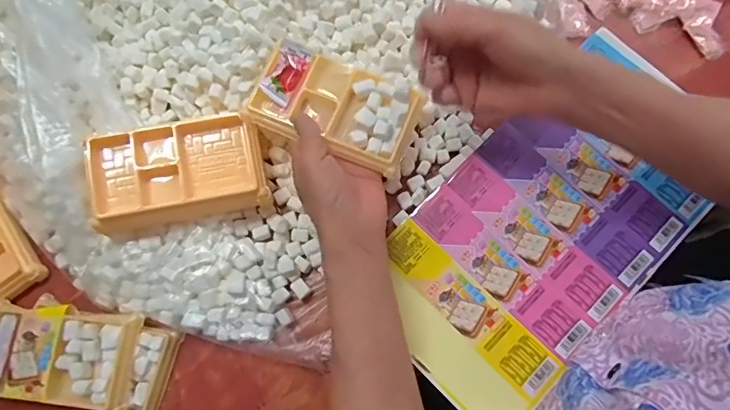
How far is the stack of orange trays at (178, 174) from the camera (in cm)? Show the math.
Endpoints: (89, 190), (263, 159)
Physical span: about 14.9 cm
Apparent span = sqrt((263 - 89)^2 + (190 - 159)^2) = 177 px
Focal length: about 470 px
Depth = focal length * physical span / apparent span = 470 * 14.9 / 177 = 39.6 cm
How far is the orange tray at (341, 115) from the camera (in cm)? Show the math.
Endpoints: (260, 78), (411, 138)
Physical span: about 13.6 cm
Apparent span = sqrt((411 - 260)^2 + (138 - 78)^2) = 162 px
Depth = focal length * physical span / apparent span = 470 * 13.6 / 162 = 39.5 cm
